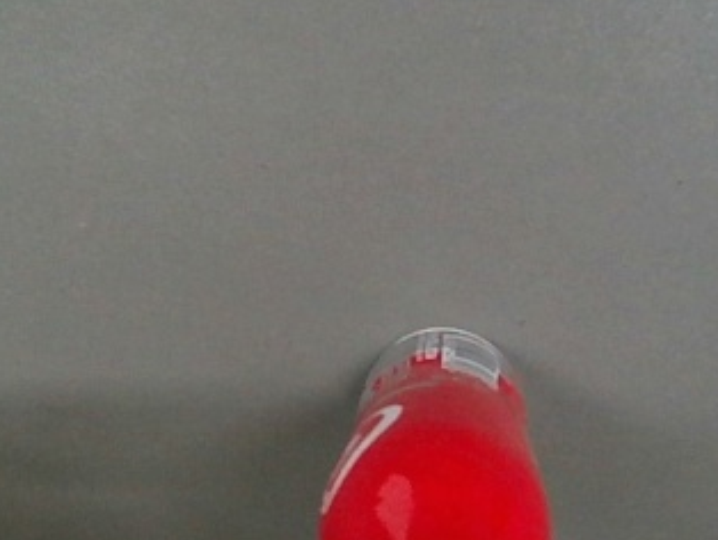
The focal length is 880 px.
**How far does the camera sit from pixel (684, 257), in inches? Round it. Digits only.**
11

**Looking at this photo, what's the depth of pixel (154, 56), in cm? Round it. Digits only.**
29

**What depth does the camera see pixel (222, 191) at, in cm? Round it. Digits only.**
29

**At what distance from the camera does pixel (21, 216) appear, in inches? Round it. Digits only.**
12

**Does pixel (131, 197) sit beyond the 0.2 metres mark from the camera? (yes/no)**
Yes

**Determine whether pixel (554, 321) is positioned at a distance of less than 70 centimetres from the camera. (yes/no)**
Yes

